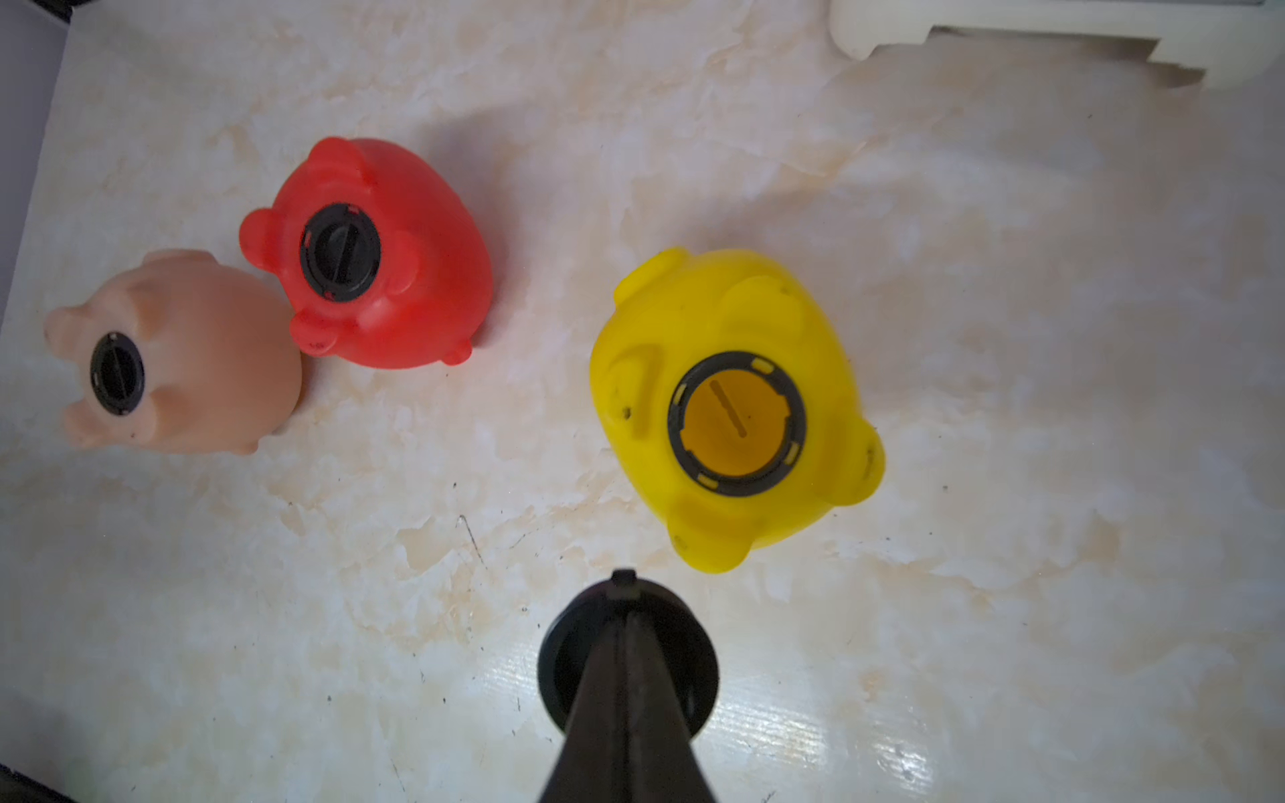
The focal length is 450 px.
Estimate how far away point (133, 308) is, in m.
0.239
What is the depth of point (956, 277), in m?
0.224
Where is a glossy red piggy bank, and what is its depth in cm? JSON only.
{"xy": [368, 238], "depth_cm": 21.3}
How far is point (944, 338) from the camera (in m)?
0.222
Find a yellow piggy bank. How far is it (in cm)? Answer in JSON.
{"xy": [747, 444], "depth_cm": 15.9}
